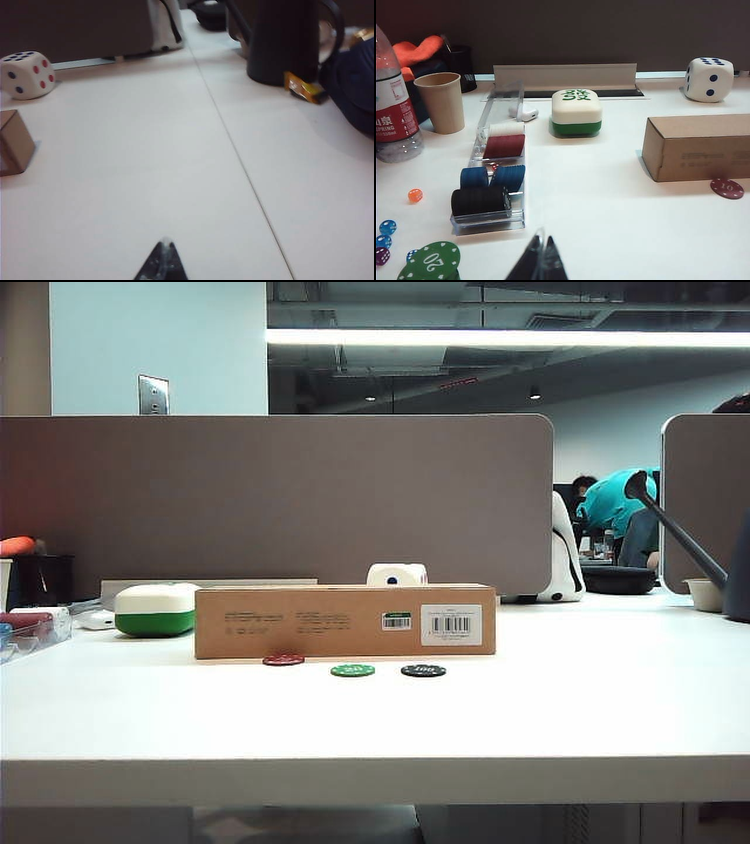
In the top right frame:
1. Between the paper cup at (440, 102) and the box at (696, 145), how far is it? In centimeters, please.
They're about 39.5 cm apart.
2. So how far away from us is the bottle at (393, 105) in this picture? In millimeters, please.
About 364 mm from the camera.
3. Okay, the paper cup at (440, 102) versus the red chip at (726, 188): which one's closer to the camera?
The red chip sits closer.
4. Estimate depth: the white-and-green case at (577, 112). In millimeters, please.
434 mm.
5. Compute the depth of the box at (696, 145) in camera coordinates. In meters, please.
Roughly 0.332 m.
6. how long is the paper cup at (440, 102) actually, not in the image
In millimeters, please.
Estimated 111 mm.
